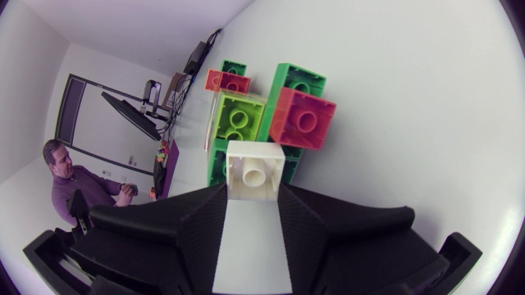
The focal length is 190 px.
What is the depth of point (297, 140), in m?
0.101
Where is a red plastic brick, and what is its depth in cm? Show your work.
Location: (303, 114)
Edges: (292, 146), (309, 94)
Size in the image = sqrt((309 - 292)**2 + (146 - 94)**2) = 55 px
Real size ~ 2.9 cm
Depth = focal length * real size / size in the image = 190 * 2.9 / 55 = 10.0 cm
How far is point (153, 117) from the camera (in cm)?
127.7
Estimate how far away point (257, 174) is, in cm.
10.2
